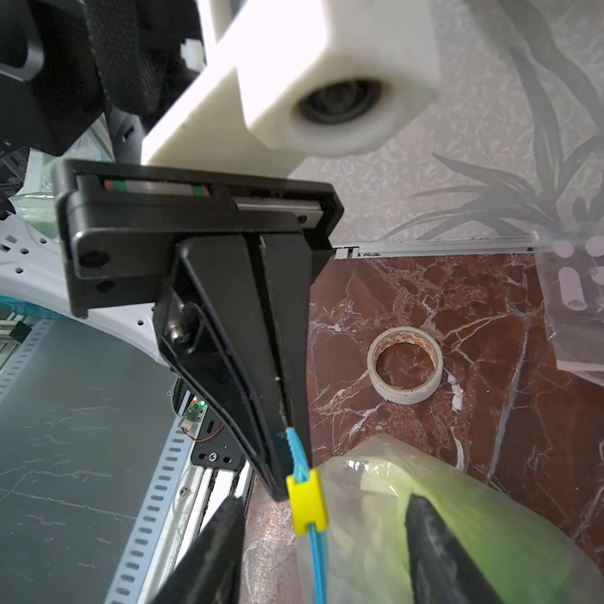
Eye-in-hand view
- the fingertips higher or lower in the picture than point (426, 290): lower
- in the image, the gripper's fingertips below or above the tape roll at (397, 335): below
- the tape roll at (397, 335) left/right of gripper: right
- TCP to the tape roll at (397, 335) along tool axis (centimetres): 35
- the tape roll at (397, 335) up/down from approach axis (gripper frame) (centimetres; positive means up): -15
